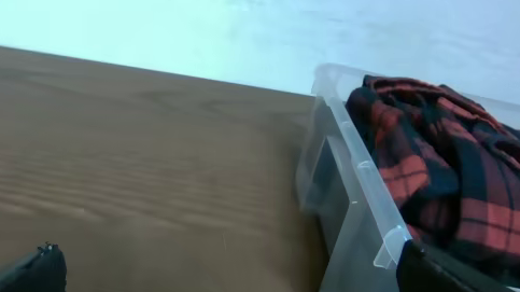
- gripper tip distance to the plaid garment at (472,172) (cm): 21.2
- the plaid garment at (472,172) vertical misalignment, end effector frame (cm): 5.0 down
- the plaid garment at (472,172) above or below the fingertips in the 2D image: above
